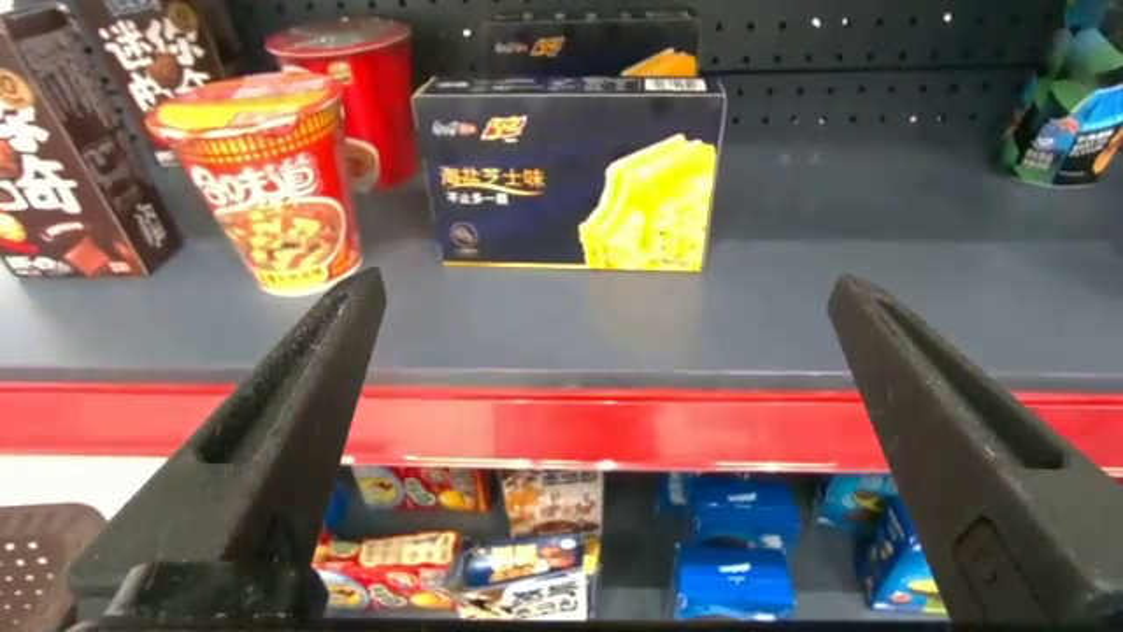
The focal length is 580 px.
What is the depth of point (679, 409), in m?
0.273
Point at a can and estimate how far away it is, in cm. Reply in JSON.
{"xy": [251, 130], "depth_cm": 26.3}
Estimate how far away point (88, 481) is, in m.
0.308
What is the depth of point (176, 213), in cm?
41.5
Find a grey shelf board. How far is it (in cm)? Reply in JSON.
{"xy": [992, 248], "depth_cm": 36.3}
